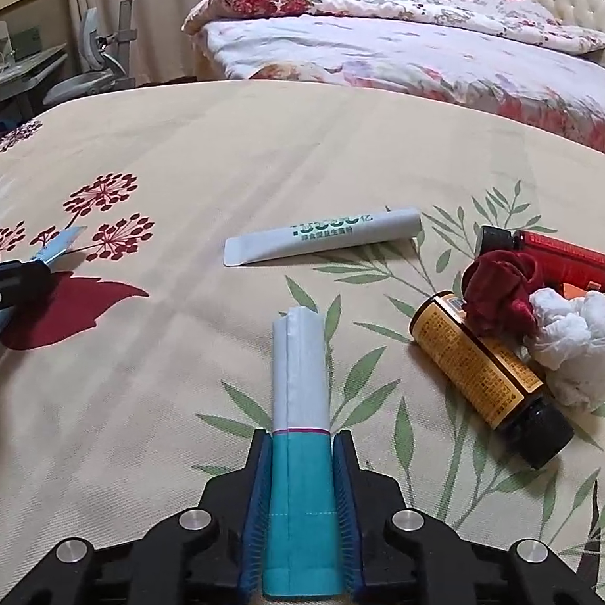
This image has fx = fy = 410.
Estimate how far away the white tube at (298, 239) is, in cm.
19.7
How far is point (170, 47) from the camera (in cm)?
203.1
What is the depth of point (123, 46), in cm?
159.1
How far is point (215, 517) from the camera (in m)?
0.077
